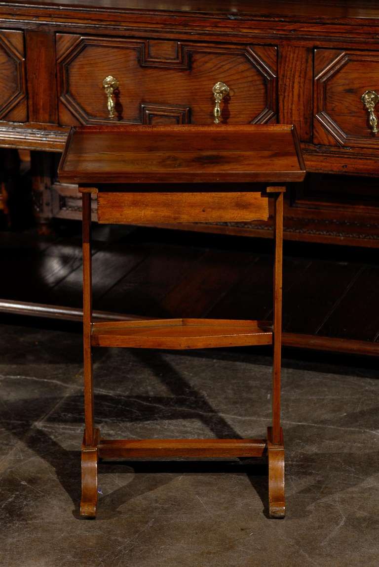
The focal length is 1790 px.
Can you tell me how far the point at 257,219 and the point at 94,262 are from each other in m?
3.13

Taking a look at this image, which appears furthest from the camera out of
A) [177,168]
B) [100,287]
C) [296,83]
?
[100,287]

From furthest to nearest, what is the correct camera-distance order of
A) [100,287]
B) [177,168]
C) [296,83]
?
[100,287] → [296,83] → [177,168]

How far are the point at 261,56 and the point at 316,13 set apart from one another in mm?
191

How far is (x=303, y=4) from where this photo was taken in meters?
5.53

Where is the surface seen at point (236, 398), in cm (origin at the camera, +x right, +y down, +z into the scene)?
(15, 36, 558)

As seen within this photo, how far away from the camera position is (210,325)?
180 inches

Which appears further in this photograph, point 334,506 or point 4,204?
point 4,204

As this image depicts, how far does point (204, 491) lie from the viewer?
466 cm

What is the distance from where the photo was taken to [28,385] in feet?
18.9

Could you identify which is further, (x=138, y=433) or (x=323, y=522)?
(x=138, y=433)

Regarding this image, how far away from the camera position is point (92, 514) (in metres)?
4.42

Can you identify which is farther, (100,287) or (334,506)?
(100,287)

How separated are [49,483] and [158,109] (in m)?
1.17

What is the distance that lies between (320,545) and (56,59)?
5.88 feet

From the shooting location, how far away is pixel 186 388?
5707 mm

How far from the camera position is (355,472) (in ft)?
15.8

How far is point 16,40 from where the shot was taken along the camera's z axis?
5303mm

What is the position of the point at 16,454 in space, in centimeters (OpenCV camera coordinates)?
(-48, 48, 500)

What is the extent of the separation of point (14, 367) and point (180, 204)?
77.4 inches

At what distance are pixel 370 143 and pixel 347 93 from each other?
15 cm

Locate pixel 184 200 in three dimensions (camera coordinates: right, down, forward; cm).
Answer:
(-1, -19, 418)

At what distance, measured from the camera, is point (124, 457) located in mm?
4644
